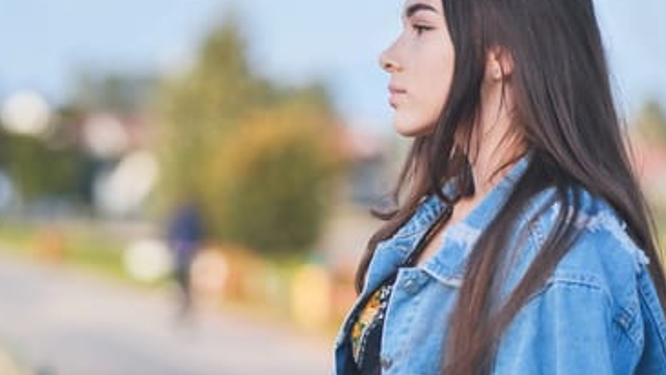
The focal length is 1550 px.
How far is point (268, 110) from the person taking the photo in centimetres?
3379

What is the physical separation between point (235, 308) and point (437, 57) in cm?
2285

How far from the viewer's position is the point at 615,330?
191cm

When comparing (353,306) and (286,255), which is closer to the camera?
(353,306)

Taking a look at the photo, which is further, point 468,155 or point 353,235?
point 353,235

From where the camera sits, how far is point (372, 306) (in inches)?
88.4

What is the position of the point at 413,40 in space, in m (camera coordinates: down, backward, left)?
(-0.20, -2.17, -0.11)

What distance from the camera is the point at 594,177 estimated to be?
205 cm

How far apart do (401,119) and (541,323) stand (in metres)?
0.44

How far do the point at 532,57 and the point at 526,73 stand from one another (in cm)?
2

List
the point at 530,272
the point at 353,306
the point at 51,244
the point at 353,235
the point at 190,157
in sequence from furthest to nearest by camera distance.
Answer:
1. the point at 353,235
2. the point at 51,244
3. the point at 190,157
4. the point at 353,306
5. the point at 530,272

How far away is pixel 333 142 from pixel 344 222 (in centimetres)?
4823

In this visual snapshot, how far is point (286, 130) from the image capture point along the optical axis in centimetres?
2838

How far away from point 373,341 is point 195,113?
112 feet

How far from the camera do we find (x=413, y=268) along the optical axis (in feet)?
6.87

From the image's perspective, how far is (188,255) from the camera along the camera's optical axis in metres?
21.4

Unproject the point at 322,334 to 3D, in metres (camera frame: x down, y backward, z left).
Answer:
(1.87, -19.79, 0.13)

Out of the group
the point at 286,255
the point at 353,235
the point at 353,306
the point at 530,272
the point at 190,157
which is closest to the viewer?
the point at 530,272

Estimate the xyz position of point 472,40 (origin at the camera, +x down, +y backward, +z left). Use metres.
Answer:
(-0.20, -2.11, -0.19)

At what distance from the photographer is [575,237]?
1.94 metres

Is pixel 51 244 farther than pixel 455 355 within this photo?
Yes

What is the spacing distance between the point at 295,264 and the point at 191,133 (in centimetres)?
630

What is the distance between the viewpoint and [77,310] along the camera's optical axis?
24.7 metres
